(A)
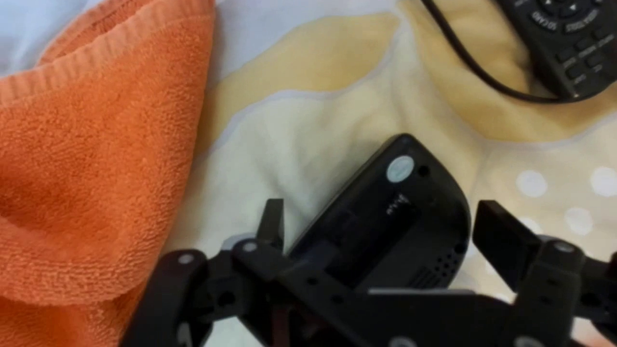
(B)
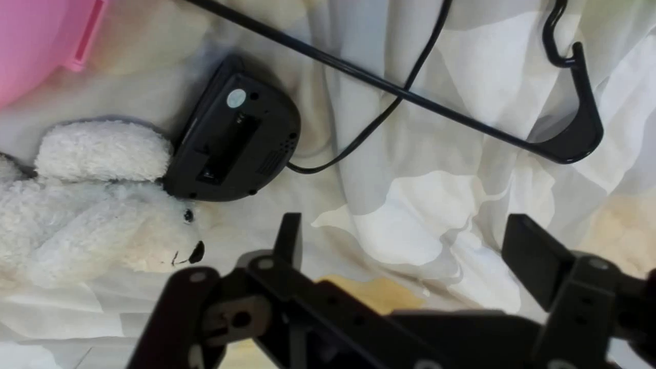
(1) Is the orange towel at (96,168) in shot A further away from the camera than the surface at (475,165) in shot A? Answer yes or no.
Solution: No
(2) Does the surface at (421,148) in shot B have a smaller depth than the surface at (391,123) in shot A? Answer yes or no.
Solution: No
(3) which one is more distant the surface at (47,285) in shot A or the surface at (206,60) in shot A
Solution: The surface at (206,60) in shot A
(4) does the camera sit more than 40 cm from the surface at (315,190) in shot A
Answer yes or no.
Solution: No
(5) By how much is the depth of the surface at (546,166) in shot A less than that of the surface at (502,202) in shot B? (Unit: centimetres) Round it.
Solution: 16 cm
